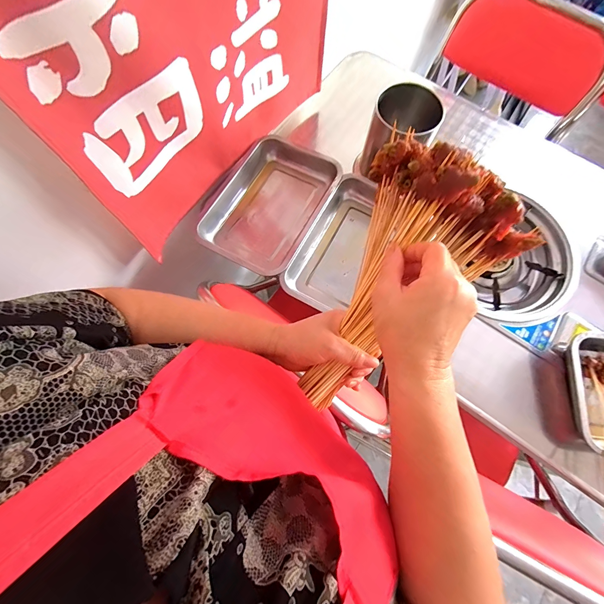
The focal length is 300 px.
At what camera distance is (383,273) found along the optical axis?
26.6cm

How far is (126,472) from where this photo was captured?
16.1 cm

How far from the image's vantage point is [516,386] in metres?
0.625

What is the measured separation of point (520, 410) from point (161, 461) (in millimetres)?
707

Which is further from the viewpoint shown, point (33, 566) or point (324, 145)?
point (324, 145)

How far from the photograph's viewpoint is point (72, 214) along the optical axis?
466mm

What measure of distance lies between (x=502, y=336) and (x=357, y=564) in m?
0.563

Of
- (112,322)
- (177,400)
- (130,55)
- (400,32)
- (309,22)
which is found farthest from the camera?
(400,32)

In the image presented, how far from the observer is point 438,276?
0.225 metres

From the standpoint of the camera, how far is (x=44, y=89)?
0.334 meters

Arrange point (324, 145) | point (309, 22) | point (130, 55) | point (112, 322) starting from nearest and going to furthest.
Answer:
1. point (112, 322)
2. point (130, 55)
3. point (309, 22)
4. point (324, 145)

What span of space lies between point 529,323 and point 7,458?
2.539ft

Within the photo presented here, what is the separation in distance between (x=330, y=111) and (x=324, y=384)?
769mm

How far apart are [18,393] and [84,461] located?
1.95 inches

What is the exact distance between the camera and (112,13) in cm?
33.4

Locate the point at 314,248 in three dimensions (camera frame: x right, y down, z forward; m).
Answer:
(0.027, -0.116, 0.662)

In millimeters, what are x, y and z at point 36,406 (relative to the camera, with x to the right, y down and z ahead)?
(-137, 54, 157)

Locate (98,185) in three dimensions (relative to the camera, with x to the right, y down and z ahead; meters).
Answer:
(-0.291, -0.167, 0.434)

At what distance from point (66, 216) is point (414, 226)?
0.501m

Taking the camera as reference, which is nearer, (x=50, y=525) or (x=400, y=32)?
(x=50, y=525)

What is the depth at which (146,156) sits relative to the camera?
19.64 inches

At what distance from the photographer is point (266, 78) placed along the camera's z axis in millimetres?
612

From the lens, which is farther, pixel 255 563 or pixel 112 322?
pixel 112 322
